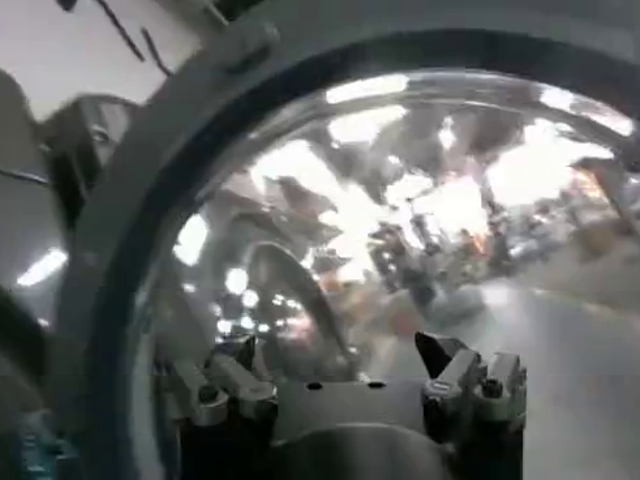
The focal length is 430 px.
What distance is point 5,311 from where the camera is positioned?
0.323 meters

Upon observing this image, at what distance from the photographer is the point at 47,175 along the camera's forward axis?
43.1cm

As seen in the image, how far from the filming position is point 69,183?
1.809ft

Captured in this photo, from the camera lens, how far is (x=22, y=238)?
37.5 cm

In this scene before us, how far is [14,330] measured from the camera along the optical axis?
0.322 meters

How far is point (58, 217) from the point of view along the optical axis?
424 mm

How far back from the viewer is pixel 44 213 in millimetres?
408
